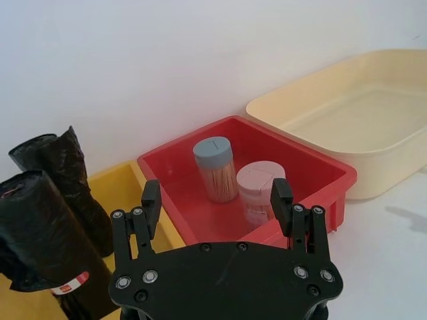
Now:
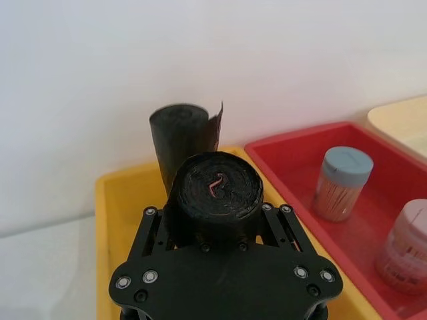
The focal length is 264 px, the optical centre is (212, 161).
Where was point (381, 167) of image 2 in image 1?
[258, 146]
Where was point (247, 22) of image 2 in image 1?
[98, 60]
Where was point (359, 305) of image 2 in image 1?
hidden
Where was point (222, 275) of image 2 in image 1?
on the gripper
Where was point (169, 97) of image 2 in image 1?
hidden
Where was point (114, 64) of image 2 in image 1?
out of view
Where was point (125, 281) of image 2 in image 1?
on the gripper
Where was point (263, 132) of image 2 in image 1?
[156, 143]
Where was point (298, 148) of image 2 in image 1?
[190, 148]
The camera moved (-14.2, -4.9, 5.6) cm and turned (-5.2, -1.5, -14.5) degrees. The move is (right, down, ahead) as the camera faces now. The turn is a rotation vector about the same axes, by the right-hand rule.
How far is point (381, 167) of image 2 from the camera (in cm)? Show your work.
In image 1: (258, 146)
Lens distortion: small
Without the rotation = (258, 146) rotated by (5.2, 1.5, 14.5) degrees = (271, 135)
Disparity in x = 271 - 381 = -110 px
Pixels from centre = 271 - 212 = 59 px
Depth = (focal length × move right - pixels from centre × move ahead) / disparity = (264 × (-14.2) - 59 × 5.6) / (-110) = (-3748.8 - 330.4) / (-110) = -4079.2 / (-110) = 37.1 cm
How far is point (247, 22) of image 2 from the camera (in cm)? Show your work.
In image 1: (98, 60)
Lens distortion: small
Without the rotation = (98, 60) rotated by (5.2, 1.5, 14.5) degrees = (134, 7)
Disparity in x = 134 - 247 = -113 px
Pixels from centre = 134 - 212 = -78 px
Depth = (focal length × move right - pixels from centre × move ahead) / disparity = (264 × (-14.2) - (-78) × 5.6) / (-113) = (-3748.8 - (-436.8)) / (-113) = -3312 / (-113) = 29.3 cm
